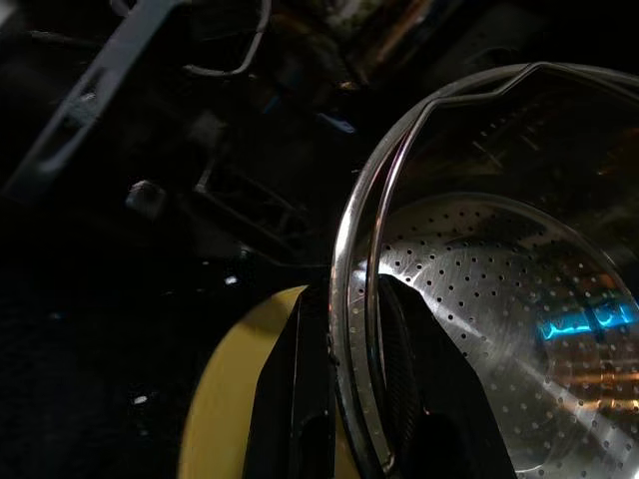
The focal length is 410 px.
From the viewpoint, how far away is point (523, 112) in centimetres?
12.6

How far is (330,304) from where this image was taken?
0.08 m

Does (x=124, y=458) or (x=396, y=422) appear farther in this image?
(x=124, y=458)

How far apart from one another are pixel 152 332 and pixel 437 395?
0.17 meters

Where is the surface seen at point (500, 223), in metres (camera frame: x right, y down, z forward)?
(0.076, -0.002, 0.167)

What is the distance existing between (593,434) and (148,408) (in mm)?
176

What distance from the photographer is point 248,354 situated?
0.20m

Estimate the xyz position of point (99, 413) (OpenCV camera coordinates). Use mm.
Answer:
(-88, 75, 163)

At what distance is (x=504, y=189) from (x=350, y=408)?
12.3cm

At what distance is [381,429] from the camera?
7.3 cm

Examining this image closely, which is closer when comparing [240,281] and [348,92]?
[240,281]

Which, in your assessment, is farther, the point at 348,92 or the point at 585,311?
the point at 348,92

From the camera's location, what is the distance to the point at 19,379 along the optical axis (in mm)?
153

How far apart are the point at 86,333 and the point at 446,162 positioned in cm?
16.6

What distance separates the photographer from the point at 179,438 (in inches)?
6.98

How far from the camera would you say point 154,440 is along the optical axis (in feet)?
0.56

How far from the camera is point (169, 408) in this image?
0.596 feet

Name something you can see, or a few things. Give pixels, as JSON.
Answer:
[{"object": "plate", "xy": [235, 400]}]
